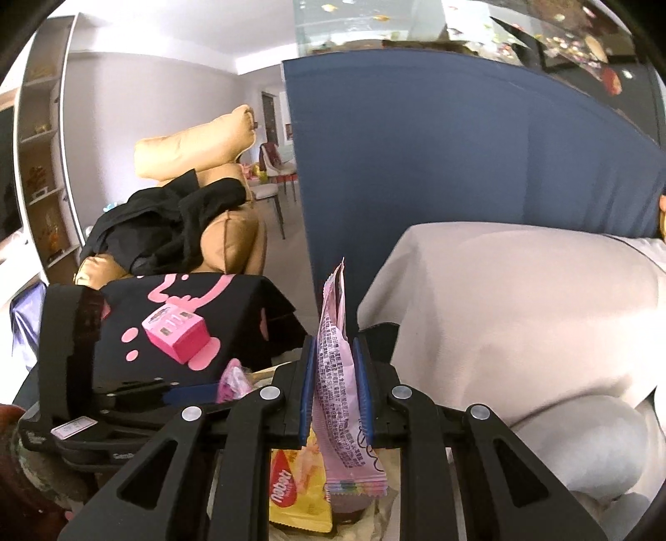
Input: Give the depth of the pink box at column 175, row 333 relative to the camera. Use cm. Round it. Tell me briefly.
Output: 33 centimetres.
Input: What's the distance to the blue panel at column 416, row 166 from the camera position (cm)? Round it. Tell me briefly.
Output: Depth: 33 centimetres.
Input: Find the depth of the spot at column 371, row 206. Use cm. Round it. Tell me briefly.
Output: About 37 centimetres from the camera.
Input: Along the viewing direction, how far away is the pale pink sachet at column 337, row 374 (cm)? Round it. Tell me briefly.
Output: It's roughly 10 centimetres from the lens.
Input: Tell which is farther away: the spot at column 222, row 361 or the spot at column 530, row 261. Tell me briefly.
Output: The spot at column 222, row 361 lies farther out.
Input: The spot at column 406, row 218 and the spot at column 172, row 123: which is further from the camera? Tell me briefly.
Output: My answer is the spot at column 172, row 123.
